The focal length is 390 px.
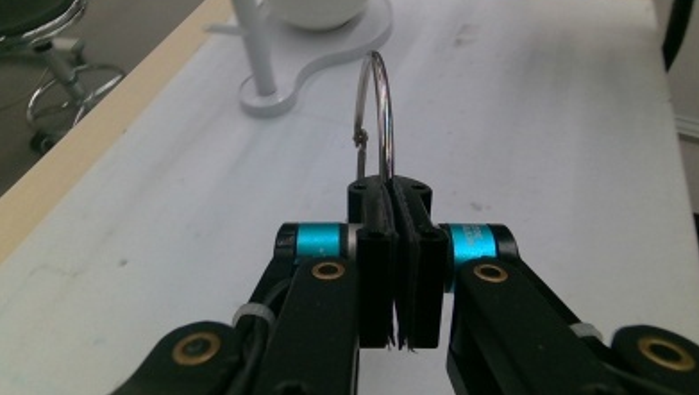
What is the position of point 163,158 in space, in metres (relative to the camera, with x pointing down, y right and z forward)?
(-0.037, -0.174, 0.361)

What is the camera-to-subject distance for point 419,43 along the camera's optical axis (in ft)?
1.461

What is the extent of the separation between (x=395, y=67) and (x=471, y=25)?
12.1 cm

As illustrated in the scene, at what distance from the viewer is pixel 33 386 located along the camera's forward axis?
0.829 ft

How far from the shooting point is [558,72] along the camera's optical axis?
41.0cm

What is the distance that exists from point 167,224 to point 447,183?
23.7 centimetres

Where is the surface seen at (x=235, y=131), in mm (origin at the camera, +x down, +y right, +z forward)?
(-65, -112, 377)

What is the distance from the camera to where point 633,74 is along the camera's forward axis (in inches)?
15.94

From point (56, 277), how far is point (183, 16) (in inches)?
67.66

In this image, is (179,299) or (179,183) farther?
(179,183)

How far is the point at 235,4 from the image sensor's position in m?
0.309

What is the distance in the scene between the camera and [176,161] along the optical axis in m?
0.358

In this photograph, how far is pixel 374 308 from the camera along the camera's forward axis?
0.081 meters

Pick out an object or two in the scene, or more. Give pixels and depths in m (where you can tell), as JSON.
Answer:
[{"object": "metal key ring", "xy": [374, 111]}, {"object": "white table mat", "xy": [542, 156], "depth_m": 0.345}]

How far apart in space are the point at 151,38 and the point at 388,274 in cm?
188.7

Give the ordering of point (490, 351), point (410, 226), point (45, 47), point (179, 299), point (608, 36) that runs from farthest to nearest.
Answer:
point (45, 47) > point (608, 36) > point (179, 299) > point (410, 226) > point (490, 351)

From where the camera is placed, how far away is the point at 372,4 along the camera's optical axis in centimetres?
47.1

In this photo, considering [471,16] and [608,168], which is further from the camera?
[471,16]
